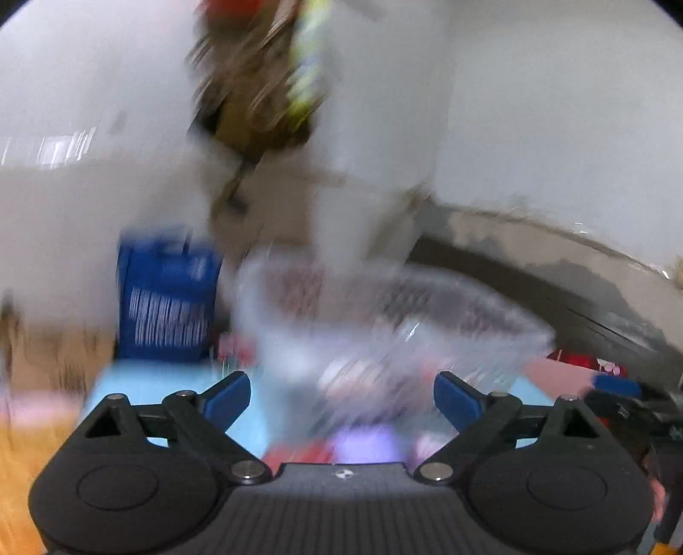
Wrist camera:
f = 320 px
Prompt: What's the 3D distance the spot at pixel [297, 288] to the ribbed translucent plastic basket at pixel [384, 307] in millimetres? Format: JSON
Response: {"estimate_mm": 111}

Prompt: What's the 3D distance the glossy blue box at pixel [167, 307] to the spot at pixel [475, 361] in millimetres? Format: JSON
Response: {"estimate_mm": 658}

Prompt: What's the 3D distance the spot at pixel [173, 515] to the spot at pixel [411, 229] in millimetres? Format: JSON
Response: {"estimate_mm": 1363}

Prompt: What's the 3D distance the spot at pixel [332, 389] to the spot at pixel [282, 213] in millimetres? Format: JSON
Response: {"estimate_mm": 810}

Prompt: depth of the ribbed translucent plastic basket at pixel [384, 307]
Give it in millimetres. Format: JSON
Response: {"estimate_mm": 389}

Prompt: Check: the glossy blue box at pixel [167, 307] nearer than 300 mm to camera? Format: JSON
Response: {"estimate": false}

